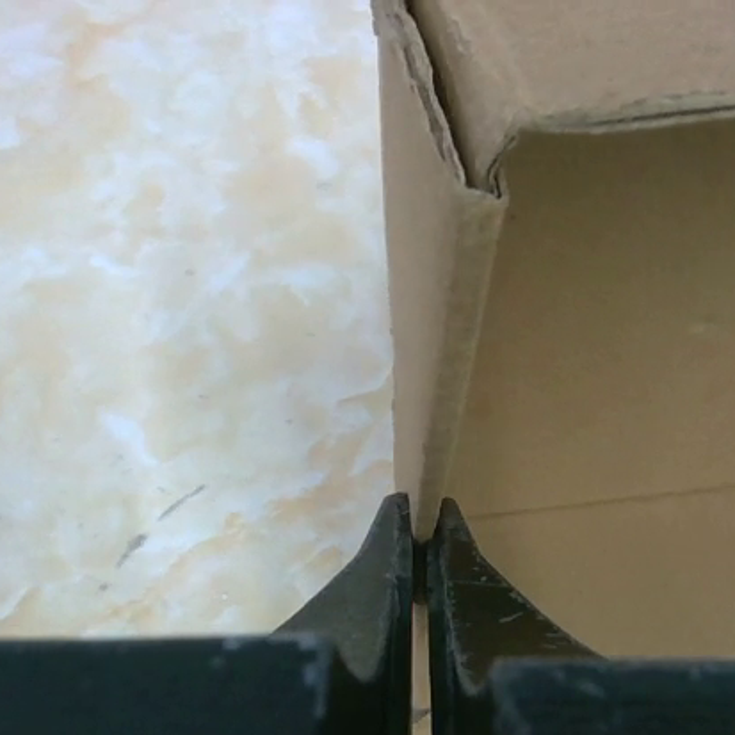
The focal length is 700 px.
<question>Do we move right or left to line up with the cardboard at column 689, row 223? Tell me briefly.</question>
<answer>Right, as far as I can tell.</answer>
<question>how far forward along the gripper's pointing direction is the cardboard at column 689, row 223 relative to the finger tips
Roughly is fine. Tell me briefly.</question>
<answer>Approx. 5 centimetres.</answer>
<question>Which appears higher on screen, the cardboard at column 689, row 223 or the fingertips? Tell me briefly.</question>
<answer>In the 2D image, the cardboard at column 689, row 223 appears higher than the fingertips.</answer>
